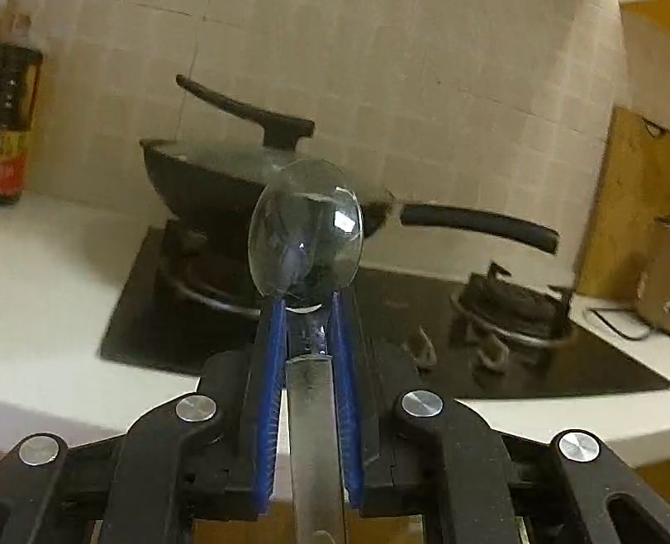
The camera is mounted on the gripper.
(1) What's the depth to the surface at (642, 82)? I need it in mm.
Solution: It's about 1019 millimetres away.
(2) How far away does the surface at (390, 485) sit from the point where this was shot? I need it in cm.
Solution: The camera is 7.3 centimetres from the surface at (390, 485).
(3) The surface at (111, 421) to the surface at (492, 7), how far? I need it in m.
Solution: My estimate is 0.965 metres.
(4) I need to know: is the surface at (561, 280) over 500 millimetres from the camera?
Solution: yes
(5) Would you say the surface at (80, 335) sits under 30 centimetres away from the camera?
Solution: no
